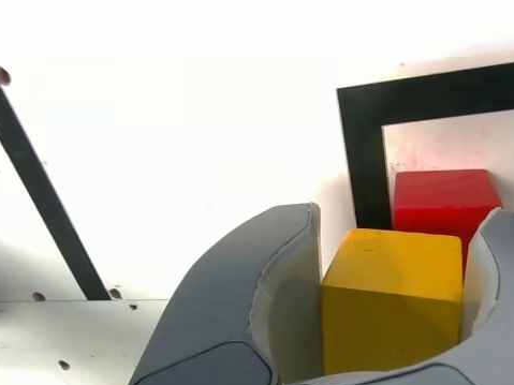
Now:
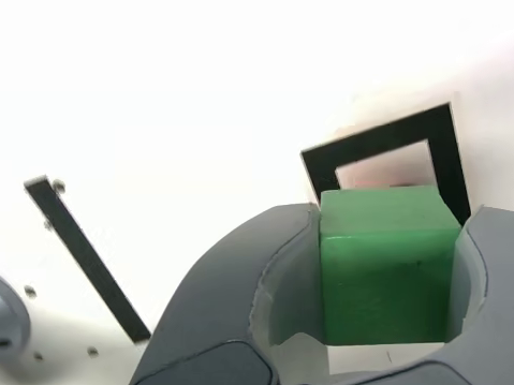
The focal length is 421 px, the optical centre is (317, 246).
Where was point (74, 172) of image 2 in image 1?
[22, 57]
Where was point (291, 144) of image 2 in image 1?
[325, 74]
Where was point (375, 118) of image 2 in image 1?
[461, 56]
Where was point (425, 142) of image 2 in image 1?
out of view
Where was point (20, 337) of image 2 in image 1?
out of view
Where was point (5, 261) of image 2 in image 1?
out of view
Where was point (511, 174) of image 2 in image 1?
out of view
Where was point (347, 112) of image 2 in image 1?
[420, 37]
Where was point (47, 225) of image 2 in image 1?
out of view
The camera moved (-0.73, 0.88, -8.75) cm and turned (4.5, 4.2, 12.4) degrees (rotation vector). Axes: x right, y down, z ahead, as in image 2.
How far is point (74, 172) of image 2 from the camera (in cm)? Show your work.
Match in image 1: (22, 57)
Lens distortion: small
With the camera's turn undone = (22, 57) rotated by (-4.5, -4.2, -12.4) degrees = (-50, 158)
Parallax in x = -50 - 74 = -124 px
Pixels from centre = -50 - 317 = -367 px
Depth = (focal length * move right - pixels from centre * move ahead) / parallax = (421 * (-0.73) - (-367) * (-8.75)) / (-124) = (-307.33 - 3211.25) / (-124) = -3518.58 / (-124) = 28.4 cm
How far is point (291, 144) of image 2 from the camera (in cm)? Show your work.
Match in image 1: (325, 74)
Lens distortion: small
With the camera's turn undone = (325, 74) rotated by (-4.5, -4.2, -12.4) degrees = (262, 116)
Parallax in x = 262 - 291 = -29 px
Pixels from centre = 262 - 317 = -55 px
Depth = (focal length * move right - pixels from centre * move ahead) / parallax = (421 * (-0.73) - (-55) * (-8.75)) / (-29) = (-307.33 - 481.25) / (-29) = -788.58 / (-29) = 27.2 cm
